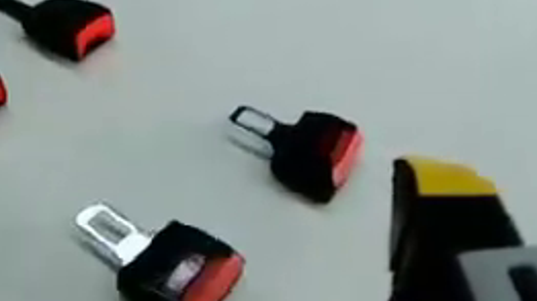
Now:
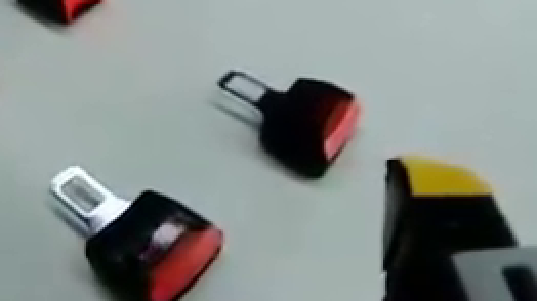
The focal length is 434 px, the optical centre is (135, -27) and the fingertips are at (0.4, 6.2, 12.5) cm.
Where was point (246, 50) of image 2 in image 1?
[253, 84]
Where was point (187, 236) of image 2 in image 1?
[212, 263]
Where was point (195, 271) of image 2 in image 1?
[220, 295]
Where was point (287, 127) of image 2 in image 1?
[296, 158]
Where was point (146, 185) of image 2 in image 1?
[171, 216]
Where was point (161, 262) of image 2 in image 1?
[188, 288]
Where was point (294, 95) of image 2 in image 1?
[301, 127]
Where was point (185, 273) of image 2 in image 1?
[211, 297]
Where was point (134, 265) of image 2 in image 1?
[163, 292]
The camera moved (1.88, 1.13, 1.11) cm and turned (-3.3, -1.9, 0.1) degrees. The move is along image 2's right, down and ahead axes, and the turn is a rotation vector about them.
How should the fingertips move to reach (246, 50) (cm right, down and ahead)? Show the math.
Same point in image 1: (253, 84)
Lens distortion: too large to triangulate
Depth ≈ 30.7 cm
Right of the camera ≈ 8.1 cm
Down from the camera ≈ 5.6 cm
Offset = (right, down, depth) − fingertips = (8.1, 5.6, 30.7) − (0.4, 6.2, 12.5) = (7.7, -0.6, 18.2) cm
If I closed now, would that point be between the fingertips? no
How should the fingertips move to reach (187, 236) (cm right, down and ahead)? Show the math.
Same point in image 1: (212, 263)
Lens distortion: too large to triangulate
Depth ≈ 16.0 cm
Right of the camera ≈ 2.2 cm
Down from the camera ≈ 11.2 cm
Offset = (right, down, depth) − fingertips = (2.2, 11.2, 16.0) − (0.4, 6.2, 12.5) = (1.8, 5.0, 3.5) cm
If I closed now, would that point be between the fingertips? no
